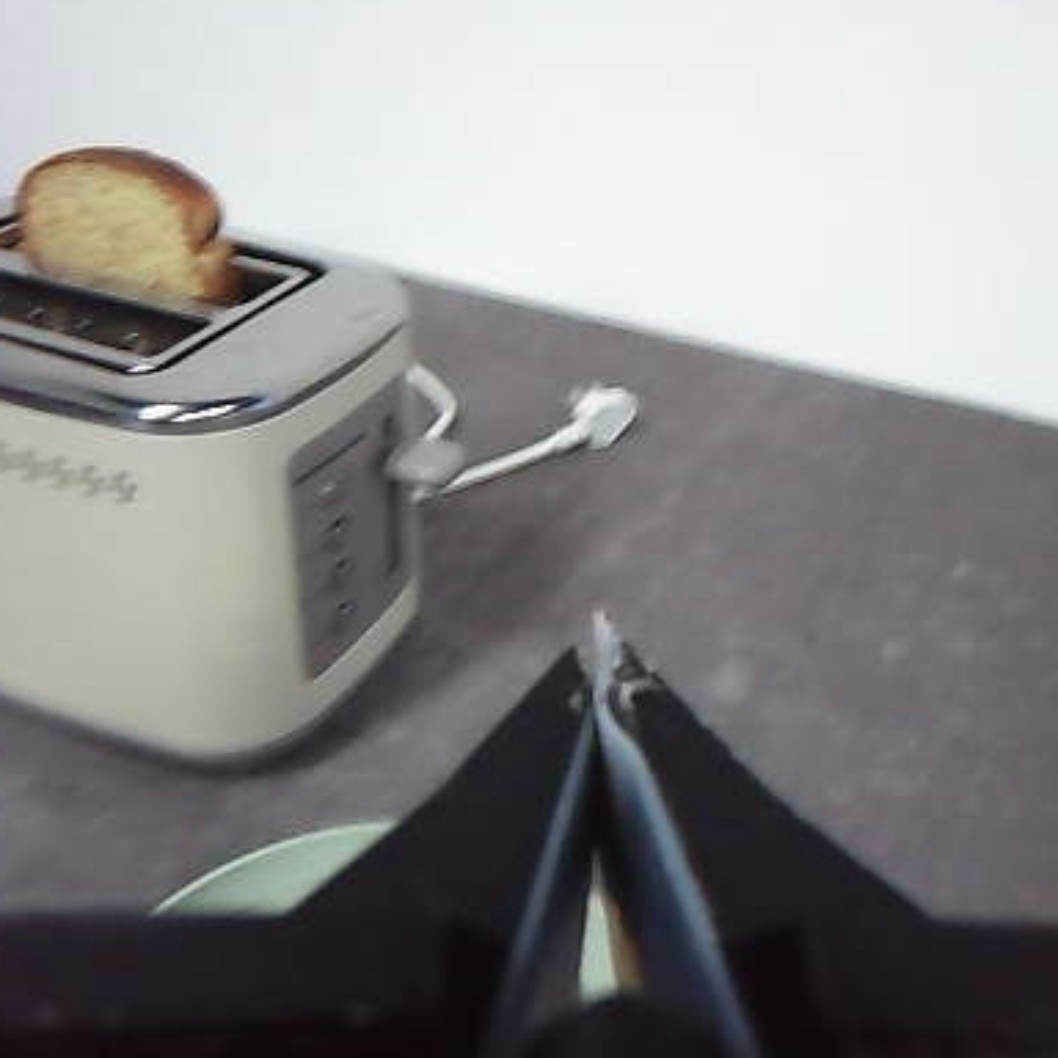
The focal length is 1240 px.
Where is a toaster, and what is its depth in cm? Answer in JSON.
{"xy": [122, 511], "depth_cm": 45.0}
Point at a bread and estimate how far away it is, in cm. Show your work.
Location: (111, 216)
Opposite edges: (16, 199), (217, 237)
Size in the image = sqrt((217 - 16)^2 + (237 - 199)^2) = 205 px
True size: about 9.2 cm
Distance = focal length * true size / size in the image = 1240 * 9.2 / 205 = 55.6 cm
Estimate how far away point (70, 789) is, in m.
0.513
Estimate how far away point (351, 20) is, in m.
0.898
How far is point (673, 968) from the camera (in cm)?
9.0
